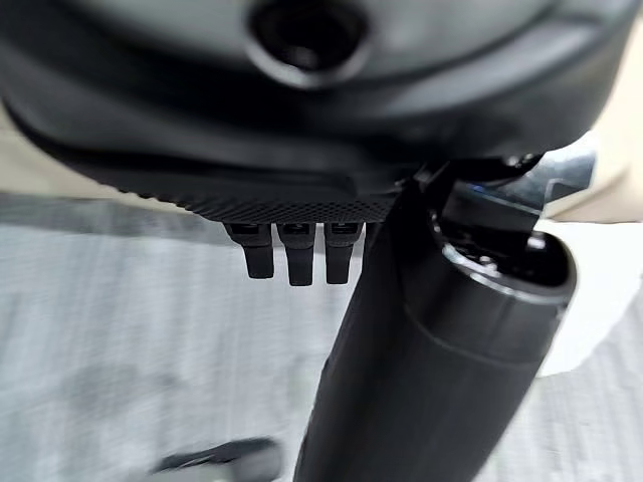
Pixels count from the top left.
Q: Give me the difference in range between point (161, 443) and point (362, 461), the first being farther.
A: 42.8 centimetres.
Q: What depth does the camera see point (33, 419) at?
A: The depth is 46.6 centimetres.
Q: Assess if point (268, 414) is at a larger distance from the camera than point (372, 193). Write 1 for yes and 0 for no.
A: 1
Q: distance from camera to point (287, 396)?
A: Estimated at 57.8 centimetres.
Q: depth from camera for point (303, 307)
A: Approximately 62.0 centimetres.
